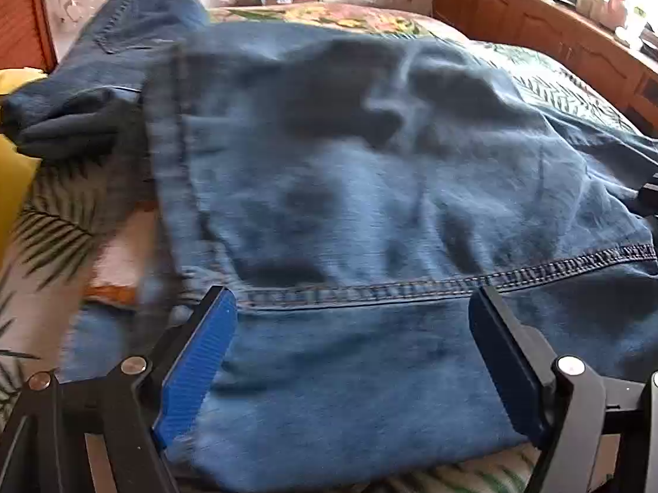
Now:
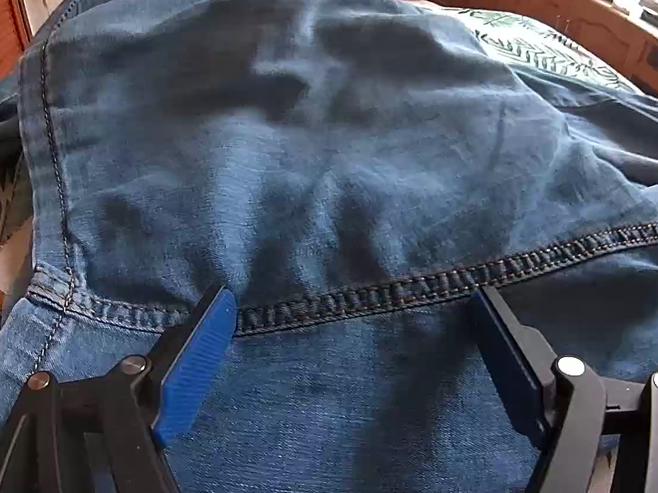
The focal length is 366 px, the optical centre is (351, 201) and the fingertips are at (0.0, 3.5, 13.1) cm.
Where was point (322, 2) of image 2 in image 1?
[416, 52]
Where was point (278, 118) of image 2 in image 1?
[379, 147]
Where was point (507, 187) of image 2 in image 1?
[552, 213]
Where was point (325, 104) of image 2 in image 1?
[413, 138]
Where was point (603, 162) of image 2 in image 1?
[612, 197]
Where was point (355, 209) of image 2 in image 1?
[453, 223]
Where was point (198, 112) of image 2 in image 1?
[316, 134]
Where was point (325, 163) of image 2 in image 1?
[419, 186]
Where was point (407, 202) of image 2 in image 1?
[488, 221]
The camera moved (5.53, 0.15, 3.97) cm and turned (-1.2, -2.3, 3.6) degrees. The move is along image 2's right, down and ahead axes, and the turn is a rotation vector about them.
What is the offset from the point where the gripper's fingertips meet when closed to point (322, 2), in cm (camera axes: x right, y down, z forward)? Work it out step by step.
In image 1: (416, 52)
Lens distortion: too large to triangulate
Depth ≈ 16.5 cm
Right of the camera ≈ -1.5 cm
Down from the camera ≈ -10.1 cm
From the fingertips = (right, down, depth) − fingertips = (-1.5, -10.1, 16.5) − (0.0, 3.5, 13.1) = (-1.5, -13.6, 3.4) cm
Between the fingers? no
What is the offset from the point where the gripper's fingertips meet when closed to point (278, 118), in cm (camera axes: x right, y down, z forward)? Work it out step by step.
In image 1: (379, 147)
Lens distortion: small
Corrected for the turn = (379, 147) rotated by (1.2, 2.3, -3.6) degrees = (390, 137)
Parallax in x = 390 − 278 = 112 px
Pixels from centre = 390 − 351 = 39 px
Depth = (focal length × move right − pixels from centre × move ahead) / parallax = (366 × 5.53 − 39 × 3.97) / 112 = (2023.98 − 154.83) / 112 = 1869.15 / 112 = 16.7 cm
Right of the camera ≈ -3.4 cm
Down from the camera ≈ -3.9 cm
From the fingertips = (right, down, depth) − fingertips = (-3.4, -3.9, 16.7) − (0.0, 3.5, 13.1) = (-3.4, -7.4, 3.6) cm
Between the fingers? no
